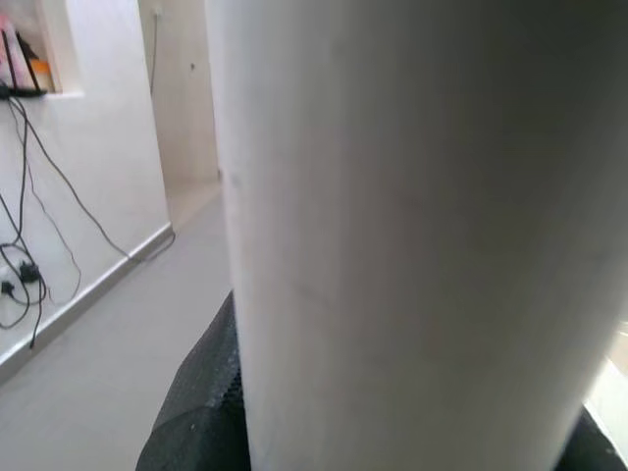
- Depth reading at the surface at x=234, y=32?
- 52 millimetres
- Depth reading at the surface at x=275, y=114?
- 52 millimetres
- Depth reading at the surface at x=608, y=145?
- 47 millimetres
